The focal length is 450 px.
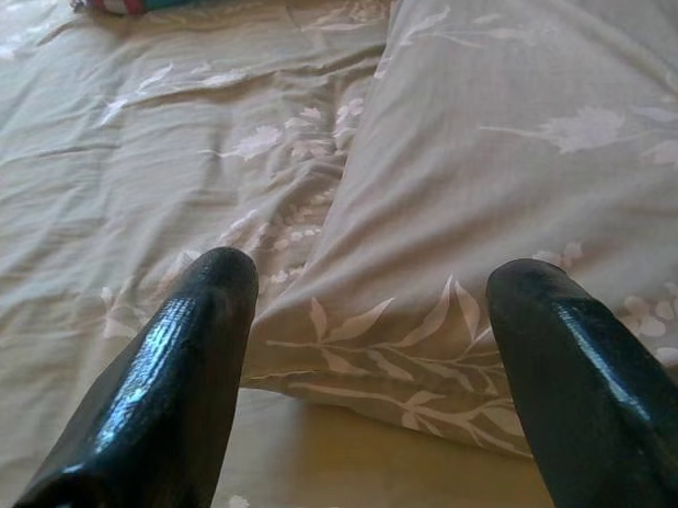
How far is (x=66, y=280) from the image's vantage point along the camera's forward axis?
41.8 cm

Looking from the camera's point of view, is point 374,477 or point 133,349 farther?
point 374,477

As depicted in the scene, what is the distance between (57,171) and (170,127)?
0.14 m

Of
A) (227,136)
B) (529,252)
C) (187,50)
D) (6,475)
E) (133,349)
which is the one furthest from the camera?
(187,50)

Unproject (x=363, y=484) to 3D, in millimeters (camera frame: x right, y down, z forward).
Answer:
(16, 151, 292)

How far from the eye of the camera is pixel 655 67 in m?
0.35

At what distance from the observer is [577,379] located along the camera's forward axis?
2.70 inches

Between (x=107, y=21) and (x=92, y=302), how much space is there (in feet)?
1.93

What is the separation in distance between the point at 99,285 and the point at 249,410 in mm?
196

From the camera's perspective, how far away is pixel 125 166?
524mm

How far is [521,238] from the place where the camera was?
0.886 feet

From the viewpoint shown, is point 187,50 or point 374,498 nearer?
point 374,498

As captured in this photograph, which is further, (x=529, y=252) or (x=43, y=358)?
(x=43, y=358)

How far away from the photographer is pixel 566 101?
355 millimetres

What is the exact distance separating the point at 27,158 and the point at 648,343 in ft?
2.12

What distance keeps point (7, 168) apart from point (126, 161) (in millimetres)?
146

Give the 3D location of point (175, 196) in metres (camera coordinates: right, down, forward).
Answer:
(-0.177, -0.062, 0.486)

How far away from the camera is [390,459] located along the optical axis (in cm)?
29.8

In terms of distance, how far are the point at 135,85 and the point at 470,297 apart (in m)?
0.59

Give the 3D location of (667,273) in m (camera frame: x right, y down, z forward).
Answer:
(0.177, 0.010, 0.238)

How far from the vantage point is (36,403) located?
0.34m

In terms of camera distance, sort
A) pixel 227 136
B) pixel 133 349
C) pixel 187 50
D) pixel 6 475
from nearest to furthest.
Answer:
1. pixel 133 349
2. pixel 6 475
3. pixel 227 136
4. pixel 187 50

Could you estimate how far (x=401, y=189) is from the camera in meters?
0.31
